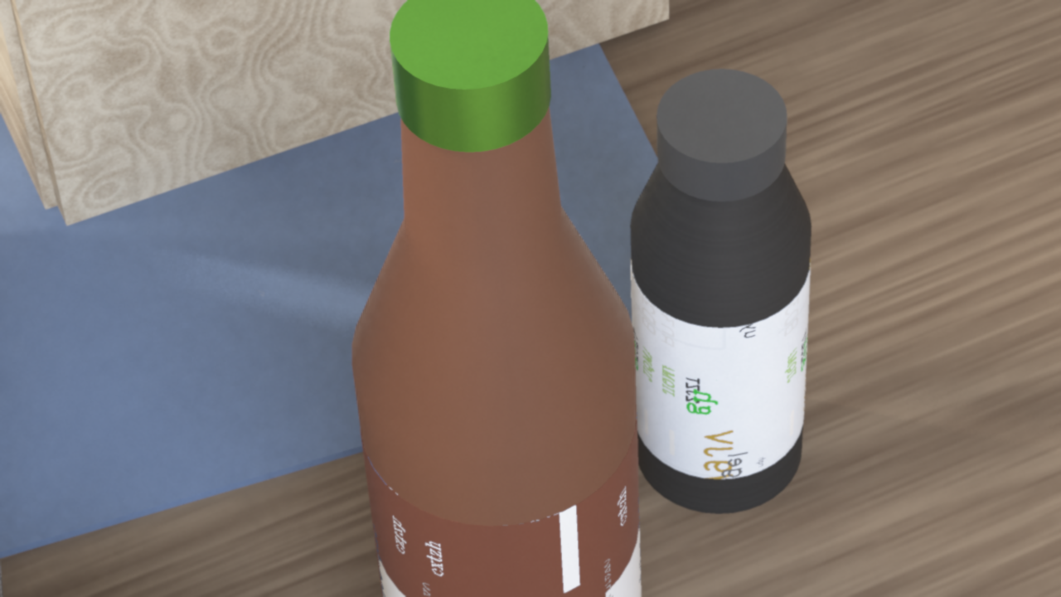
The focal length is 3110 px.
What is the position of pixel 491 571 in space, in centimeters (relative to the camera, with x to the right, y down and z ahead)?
(-0.8, 5.9, 66.8)

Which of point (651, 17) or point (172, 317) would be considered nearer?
point (172, 317)

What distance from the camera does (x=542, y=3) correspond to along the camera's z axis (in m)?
0.885

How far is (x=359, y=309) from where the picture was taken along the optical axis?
0.844 metres

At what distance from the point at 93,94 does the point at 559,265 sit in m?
0.250

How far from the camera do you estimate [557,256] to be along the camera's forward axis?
624 mm

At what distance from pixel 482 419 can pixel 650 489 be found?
17.7 centimetres

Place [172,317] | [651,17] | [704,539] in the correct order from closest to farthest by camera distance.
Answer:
1. [704,539]
2. [172,317]
3. [651,17]

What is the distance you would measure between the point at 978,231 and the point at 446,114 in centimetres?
30.7

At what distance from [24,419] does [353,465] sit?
0.089 meters

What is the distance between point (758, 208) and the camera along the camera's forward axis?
72.3 centimetres

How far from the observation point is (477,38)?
586 mm

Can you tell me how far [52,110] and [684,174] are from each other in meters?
0.204

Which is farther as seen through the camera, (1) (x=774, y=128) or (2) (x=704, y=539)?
(2) (x=704, y=539)

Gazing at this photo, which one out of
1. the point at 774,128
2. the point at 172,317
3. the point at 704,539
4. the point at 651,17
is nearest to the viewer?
the point at 774,128

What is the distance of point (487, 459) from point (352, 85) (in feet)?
0.849

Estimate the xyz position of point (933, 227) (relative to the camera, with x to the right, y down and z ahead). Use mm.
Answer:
(111, -20, 858)

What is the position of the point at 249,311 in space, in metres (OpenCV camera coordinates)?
(-0.076, 0.003, 0.845)

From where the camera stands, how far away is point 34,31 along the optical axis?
0.812m

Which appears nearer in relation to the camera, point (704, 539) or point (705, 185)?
point (705, 185)

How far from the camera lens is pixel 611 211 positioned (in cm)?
86.3

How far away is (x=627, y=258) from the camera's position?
852 mm

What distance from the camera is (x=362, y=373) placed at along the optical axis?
2.131 ft
